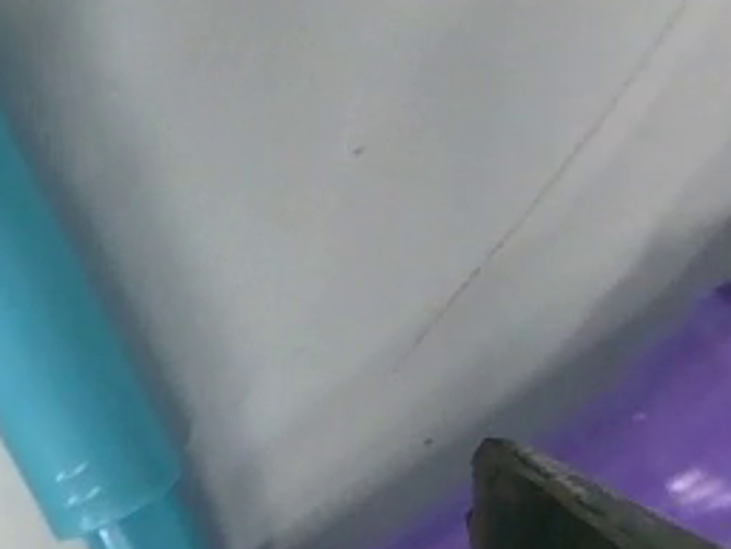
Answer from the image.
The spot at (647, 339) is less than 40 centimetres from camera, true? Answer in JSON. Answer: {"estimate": true}
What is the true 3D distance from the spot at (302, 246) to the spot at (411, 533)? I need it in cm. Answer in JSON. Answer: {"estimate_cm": 6.5}
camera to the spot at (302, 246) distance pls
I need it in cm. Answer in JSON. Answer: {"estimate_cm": 27.0}
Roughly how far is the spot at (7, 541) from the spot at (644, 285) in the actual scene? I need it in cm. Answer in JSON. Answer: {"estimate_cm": 15.4}
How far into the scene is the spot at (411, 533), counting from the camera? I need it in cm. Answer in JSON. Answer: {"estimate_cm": 25.0}
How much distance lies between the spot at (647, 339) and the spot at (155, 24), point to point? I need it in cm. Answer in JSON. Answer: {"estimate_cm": 12.3}
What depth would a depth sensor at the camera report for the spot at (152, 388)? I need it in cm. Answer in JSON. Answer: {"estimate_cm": 27.6}
